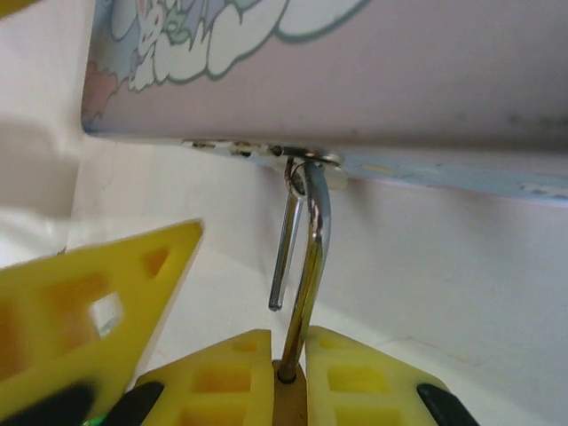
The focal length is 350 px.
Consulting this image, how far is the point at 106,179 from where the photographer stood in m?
0.38

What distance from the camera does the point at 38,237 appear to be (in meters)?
0.57

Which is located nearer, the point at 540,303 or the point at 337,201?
the point at 540,303

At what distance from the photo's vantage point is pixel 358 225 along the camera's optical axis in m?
0.12

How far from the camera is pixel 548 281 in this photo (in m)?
0.08

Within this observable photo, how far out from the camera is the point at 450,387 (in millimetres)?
90

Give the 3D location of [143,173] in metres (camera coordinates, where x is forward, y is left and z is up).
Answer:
(0.283, 0.113, 0.032)

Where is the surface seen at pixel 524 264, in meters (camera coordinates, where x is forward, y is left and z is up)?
(0.080, -0.056, -0.012)

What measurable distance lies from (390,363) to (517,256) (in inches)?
1.60

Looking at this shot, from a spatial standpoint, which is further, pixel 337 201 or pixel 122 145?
pixel 122 145

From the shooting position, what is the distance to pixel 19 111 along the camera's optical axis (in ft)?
1.73

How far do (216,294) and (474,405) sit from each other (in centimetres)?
12.5

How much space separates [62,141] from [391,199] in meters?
0.62

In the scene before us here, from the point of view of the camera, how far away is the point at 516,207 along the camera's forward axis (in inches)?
3.22

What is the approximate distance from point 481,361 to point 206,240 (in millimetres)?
144

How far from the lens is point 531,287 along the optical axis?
7.8 centimetres

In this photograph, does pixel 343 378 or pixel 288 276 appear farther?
pixel 288 276
